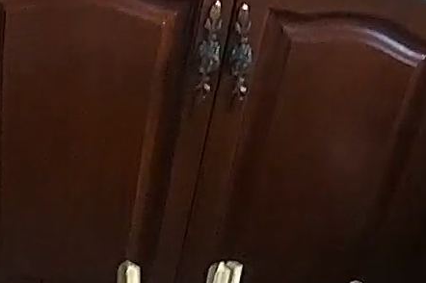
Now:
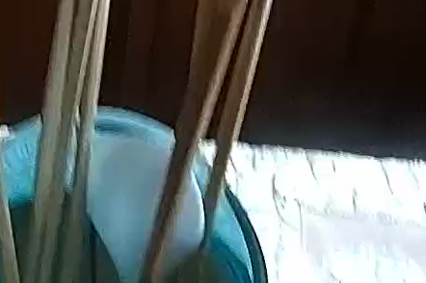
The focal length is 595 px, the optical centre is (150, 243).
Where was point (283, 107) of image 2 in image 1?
[315, 252]
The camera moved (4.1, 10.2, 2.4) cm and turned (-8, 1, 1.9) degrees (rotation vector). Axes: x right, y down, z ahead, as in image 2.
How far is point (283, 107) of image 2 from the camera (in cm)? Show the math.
In image 1: (315, 252)
Lens distortion: too large to triangulate
Depth by eye ≈ 101.0 cm
